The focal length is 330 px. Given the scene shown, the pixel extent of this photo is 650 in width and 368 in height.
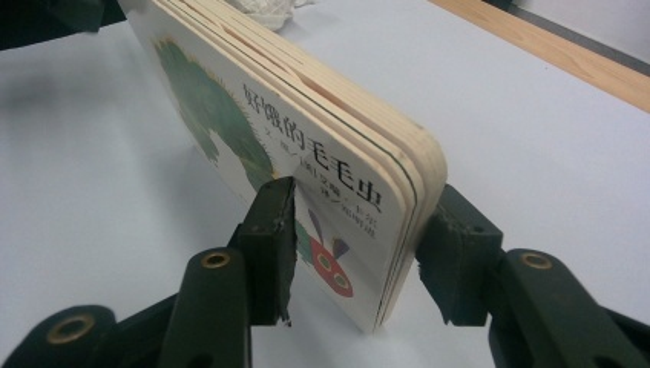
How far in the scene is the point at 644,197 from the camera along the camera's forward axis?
0.702 feet

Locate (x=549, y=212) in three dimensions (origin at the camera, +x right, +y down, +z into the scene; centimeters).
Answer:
(14.2, 1.7, 20.8)

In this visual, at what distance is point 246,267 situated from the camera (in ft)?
0.238

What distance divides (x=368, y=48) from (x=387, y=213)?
30.1 centimetres

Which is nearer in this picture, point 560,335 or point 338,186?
point 560,335

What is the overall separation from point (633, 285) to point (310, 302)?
0.570 feet

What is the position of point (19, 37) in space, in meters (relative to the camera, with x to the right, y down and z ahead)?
(-0.327, -0.158, 0.356)

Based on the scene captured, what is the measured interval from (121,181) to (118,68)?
0.494 ft

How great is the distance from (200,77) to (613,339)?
13.3 centimetres

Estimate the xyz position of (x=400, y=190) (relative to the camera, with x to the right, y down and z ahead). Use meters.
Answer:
(0.015, 0.001, 0.065)

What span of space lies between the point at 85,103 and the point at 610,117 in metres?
0.434

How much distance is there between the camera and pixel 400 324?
16.6cm

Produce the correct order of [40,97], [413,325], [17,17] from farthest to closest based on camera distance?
1. [17,17]
2. [40,97]
3. [413,325]

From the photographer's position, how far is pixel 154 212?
0.696 feet

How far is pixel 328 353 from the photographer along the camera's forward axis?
0.159m

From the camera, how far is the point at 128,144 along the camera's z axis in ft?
0.822

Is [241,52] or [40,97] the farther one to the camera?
[40,97]

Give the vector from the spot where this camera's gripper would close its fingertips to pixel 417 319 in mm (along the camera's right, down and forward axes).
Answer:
(39, 60, 55)

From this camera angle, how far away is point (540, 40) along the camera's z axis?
1.218 feet

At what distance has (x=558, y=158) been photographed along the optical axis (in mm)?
236

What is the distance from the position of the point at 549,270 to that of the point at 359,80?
0.845 feet

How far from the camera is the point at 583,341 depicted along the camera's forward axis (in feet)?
0.163

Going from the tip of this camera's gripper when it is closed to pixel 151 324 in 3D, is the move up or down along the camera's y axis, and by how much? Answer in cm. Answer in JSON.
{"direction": "down", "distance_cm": 1.9}

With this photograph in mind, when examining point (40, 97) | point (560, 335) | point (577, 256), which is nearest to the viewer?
point (560, 335)

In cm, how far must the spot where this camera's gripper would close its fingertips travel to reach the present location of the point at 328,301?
8.1

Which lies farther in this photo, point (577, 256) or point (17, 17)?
point (17, 17)

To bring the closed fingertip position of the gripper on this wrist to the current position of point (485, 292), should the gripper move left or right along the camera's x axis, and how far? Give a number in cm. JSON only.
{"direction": "right", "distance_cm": 2.7}
